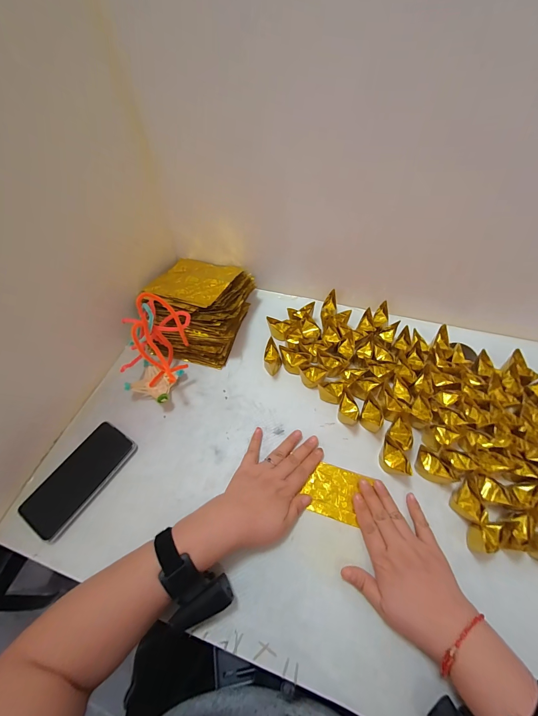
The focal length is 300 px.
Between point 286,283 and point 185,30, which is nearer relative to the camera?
point 185,30

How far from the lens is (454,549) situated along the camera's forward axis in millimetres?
389

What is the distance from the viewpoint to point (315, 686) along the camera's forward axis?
0.331 metres

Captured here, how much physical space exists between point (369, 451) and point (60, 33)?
0.663 m

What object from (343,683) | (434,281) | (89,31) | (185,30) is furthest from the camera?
(434,281)

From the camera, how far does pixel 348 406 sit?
1.605 feet

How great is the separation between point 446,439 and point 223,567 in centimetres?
35.9

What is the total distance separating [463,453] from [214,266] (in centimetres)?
55.5

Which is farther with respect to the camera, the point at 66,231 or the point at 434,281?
the point at 434,281

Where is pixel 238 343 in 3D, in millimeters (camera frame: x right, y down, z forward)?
(-59, -29, 592)

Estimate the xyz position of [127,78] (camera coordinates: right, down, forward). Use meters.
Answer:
(-0.199, -0.393, 0.427)

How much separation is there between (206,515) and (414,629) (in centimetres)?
25.3

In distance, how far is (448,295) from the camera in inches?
25.39

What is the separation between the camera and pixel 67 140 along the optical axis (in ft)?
1.266

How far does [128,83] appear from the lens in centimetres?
43.0

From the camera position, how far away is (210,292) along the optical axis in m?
0.551

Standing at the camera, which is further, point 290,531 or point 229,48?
point 229,48

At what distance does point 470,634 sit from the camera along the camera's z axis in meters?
0.302

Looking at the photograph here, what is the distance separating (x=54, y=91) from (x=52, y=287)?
232 mm

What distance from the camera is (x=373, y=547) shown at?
0.380 m

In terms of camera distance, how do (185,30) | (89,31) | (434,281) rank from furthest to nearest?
(434,281)
(185,30)
(89,31)

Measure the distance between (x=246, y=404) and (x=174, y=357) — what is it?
16.6 centimetres

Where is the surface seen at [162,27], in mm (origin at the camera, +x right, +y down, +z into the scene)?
(-149, -465, 427)
